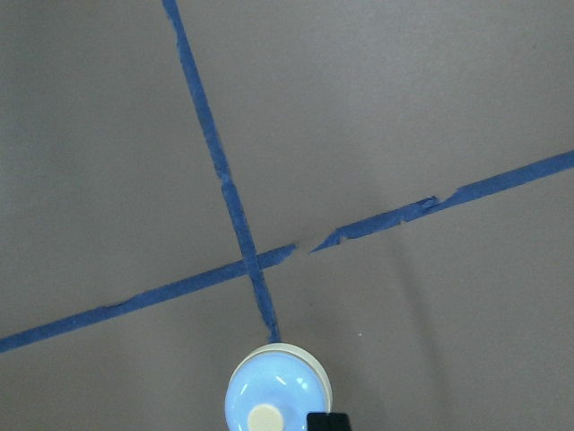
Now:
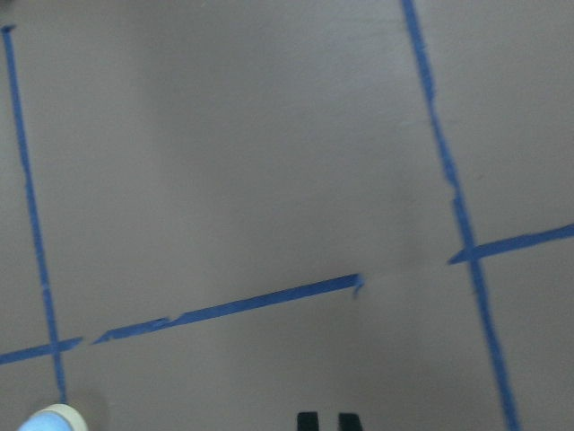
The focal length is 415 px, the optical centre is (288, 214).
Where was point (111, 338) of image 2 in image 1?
[343, 238]
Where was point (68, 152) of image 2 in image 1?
out of view
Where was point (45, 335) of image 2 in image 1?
[234, 249]
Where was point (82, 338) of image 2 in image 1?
[296, 245]
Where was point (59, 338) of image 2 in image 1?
[257, 251]
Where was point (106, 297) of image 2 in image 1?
[327, 182]
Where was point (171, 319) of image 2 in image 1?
[437, 198]
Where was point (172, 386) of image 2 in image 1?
[451, 295]
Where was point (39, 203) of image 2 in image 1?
[208, 67]
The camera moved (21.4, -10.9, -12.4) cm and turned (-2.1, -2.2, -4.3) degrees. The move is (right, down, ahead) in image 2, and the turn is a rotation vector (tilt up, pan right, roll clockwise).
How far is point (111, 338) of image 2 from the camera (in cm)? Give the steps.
Same point in image 1: (343, 238)
Lens distortion: small
With the camera's turn undone = (343, 238) rotated by (2.1, 2.2, 4.3) degrees = (358, 228)
Parallax in x = 358 - 111 = 247 px
Pixels from centre = 358 - 288 = 70 px
Depth = (focal length * move right - pixels from centre * move ahead) / parallax = (415 * 21.4 - 70 * (-12.4)) / 247 = (8881 - (-868)) / 247 = 9749 / 247 = 39.5 cm
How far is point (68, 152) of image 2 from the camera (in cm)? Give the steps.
Same point in image 1: out of view, so can't triangulate
Depth: about 41.7 cm
